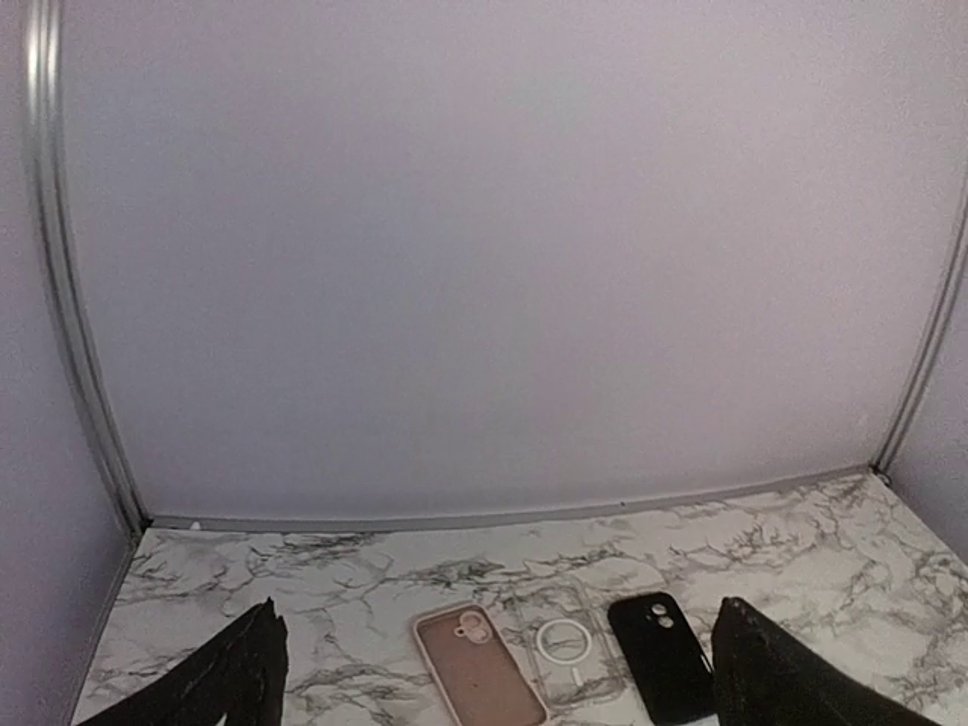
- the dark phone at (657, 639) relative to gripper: 16.1 centimeters right, 33.9 centimeters down, 23.2 centimeters forward
